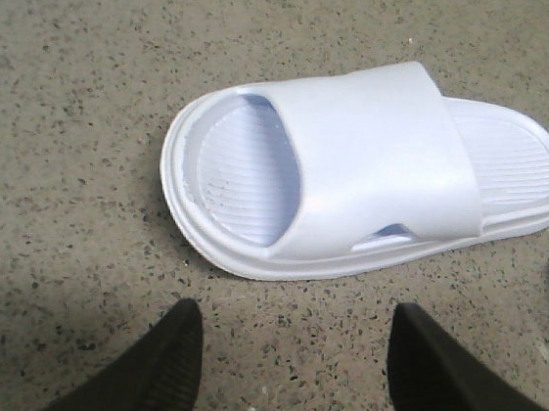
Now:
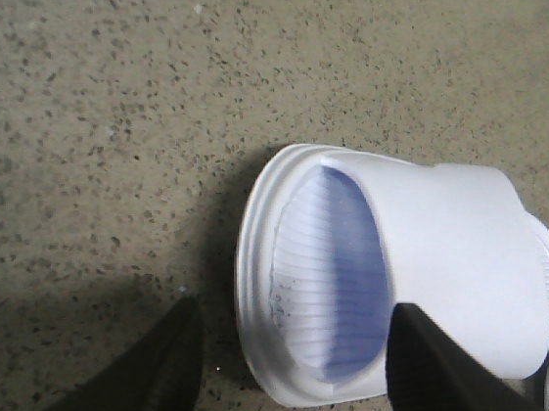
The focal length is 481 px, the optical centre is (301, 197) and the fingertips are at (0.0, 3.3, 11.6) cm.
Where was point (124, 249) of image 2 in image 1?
[90, 186]
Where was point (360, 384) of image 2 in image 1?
[286, 241]
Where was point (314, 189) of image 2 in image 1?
[242, 117]
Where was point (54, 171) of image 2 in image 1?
[27, 141]
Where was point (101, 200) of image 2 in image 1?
[66, 155]
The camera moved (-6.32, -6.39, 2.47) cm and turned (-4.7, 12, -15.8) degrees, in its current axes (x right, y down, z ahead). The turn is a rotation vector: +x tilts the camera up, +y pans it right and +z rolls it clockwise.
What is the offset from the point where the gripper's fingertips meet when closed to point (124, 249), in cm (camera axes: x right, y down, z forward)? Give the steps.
In image 1: (90, 186)
Lens distortion: small
Without the rotation = (90, 186) rotated by (4.7, -12, 15.8) degrees = (-27, 63)
Disparity in y = 63 − 249 = -186 px
Pixels from centre = 63 − 197 = -134 px
Depth = (focal length × move down − pixels from centre × move ahead) / disparity = (481 × (-6.39) − (-134) × 2.47) / (-186) = (-3073.59 − (-330.98)) / (-186) = -2742.61 / (-186) = 14.7 cm
Right of the camera = (x − centre x) × depth / focal length = (124 − 301) × 14.7 / 481 = -5.4 cm
Down from the camera = (y − centre y) × depth / focal length = (249 − 197) × 14.7 / 481 = 1.6 cm
Offset = (right, down, depth) − fingertips = (-5.4, 1.6, 14.7) − (0.0, 3.3, 11.6) = (-5.4, -1.7, 3.1) cm
Would closing now pinch that exact spot? no
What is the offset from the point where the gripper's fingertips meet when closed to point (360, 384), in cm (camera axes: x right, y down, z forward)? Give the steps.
In image 1: (286, 241)
Lens distortion: small
Without the rotation = (286, 241) rotated by (4.7, -12, 15.8) degrees = (178, 183)
Disparity in y = 183 − 384 = -201 px
Pixels from centre = 183 − 197 = -14 px
Depth = (focal length × move down − pixels from centre × move ahead) / disparity = (481 × (-6.39) − (-14) × 2.47) / (-201) = (-3073.59 − (-34.58)) / (-201) = -3039.01 / (-201) = 15.1 cm
Right of the camera = (x − centre x) × depth / focal length = (360 − 301) × 15.1 / 481 = 1.9 cm
Down from the camera = (y − centre y) × depth / focal length = (384 − 197) × 15.1 / 481 = 5.9 cm
Offset = (right, down, depth) − fingertips = (1.9, 5.9, 15.1) − (0.0, 3.3, 11.6) = (1.9, 2.6, 3.5) cm
Would closing now pinch that exact spot? no
